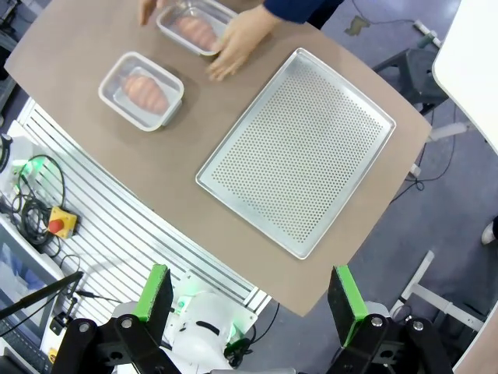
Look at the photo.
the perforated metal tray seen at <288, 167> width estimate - 307mm
